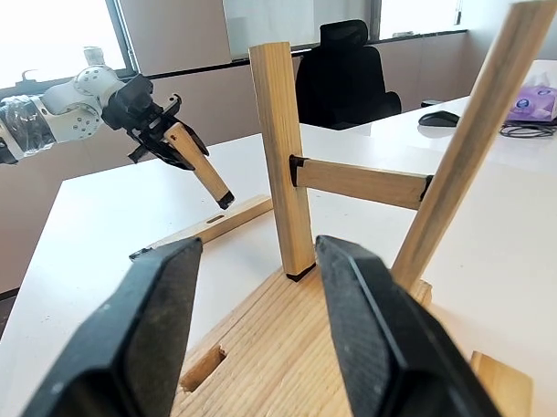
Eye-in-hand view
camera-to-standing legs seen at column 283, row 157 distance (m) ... 0.235
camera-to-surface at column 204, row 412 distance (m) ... 0.174
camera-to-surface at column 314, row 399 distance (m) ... 0.174
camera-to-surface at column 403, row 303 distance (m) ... 0.063
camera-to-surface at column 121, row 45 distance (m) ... 1.262
